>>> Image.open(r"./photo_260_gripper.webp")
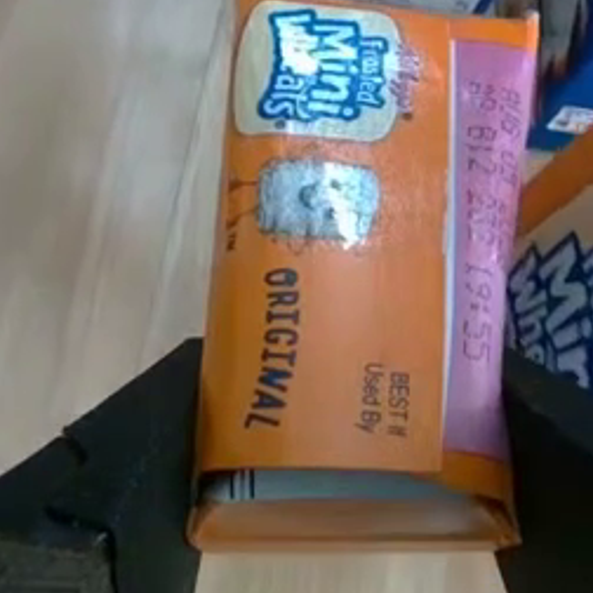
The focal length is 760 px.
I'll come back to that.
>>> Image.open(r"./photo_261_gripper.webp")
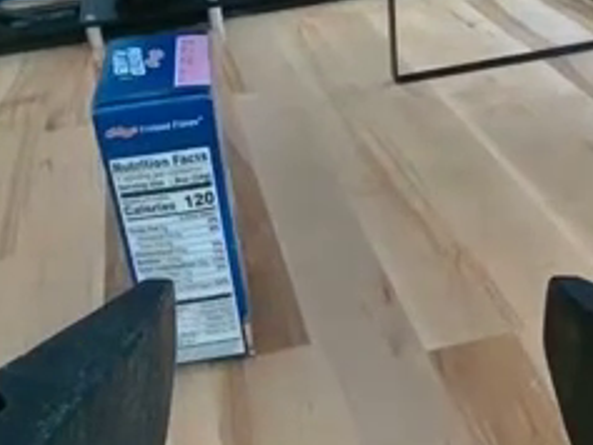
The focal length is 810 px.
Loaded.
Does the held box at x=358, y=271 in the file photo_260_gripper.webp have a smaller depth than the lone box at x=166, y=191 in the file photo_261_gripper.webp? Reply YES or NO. YES
